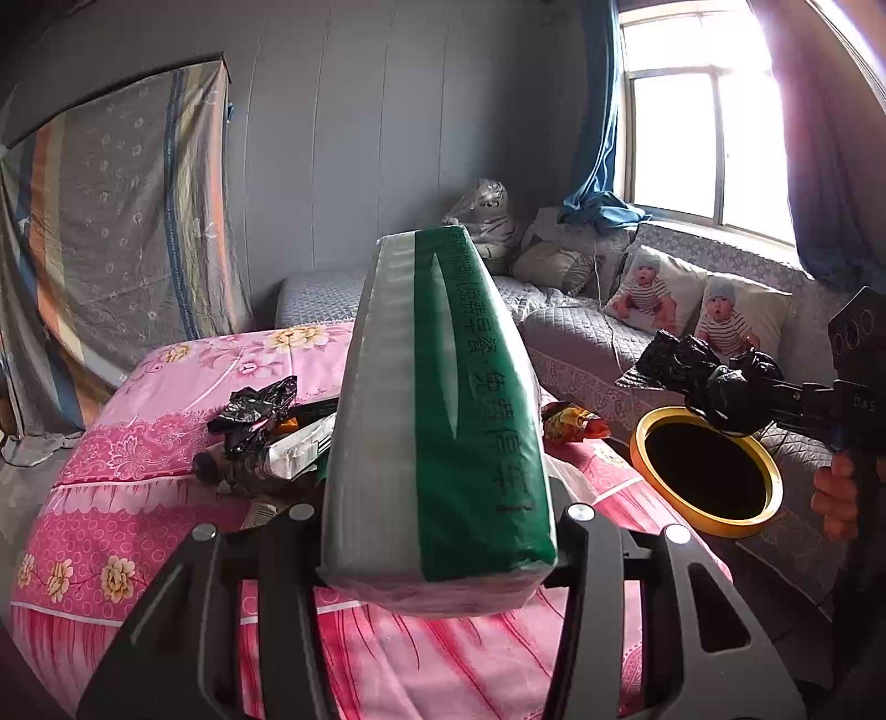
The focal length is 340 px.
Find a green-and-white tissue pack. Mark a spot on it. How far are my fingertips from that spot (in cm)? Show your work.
Where the fingertips would meet: at (442, 449), depth ≈ 13.1 cm
Green-and-white tissue pack: at (438, 518), depth ≈ 6.1 cm
Forward = object depth - fingertip depth = 6.1 - 13.1 = -7.0 cm
Right of the fingertips ≈ -0.1 cm
Down from the fingertips ≈ -0.4 cm
Total distance = sqrt(forward^2 + right^2 + down^2) = sqrt((-7.0)^2 + (-0.1)^2 + (-0.4)^2) = 7.0 cm
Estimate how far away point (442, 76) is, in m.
1.656
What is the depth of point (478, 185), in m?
1.822
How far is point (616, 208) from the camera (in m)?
1.626
